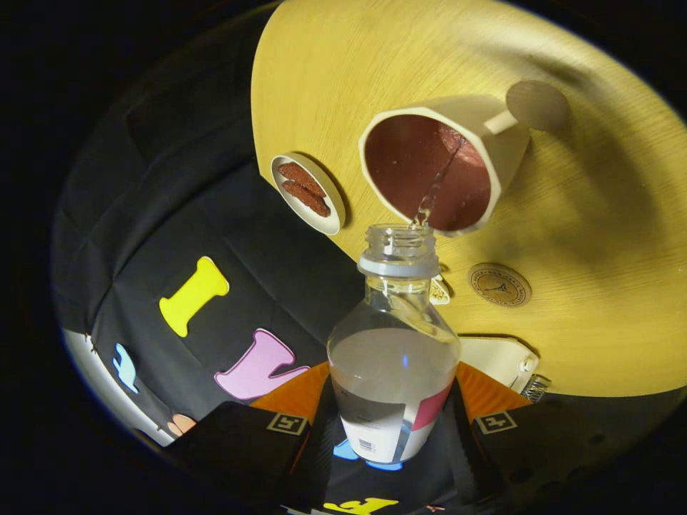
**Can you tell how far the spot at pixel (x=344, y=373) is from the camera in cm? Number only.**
9

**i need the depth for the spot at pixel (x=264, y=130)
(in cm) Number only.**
38

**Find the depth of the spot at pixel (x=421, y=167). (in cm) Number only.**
15

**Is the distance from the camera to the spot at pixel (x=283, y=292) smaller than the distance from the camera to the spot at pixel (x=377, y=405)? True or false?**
False

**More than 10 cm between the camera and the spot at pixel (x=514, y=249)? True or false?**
True

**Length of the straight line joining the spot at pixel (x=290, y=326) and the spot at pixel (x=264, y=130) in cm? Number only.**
57

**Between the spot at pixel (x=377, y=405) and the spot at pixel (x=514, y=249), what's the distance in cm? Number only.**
23

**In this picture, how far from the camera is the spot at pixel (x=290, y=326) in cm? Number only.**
64

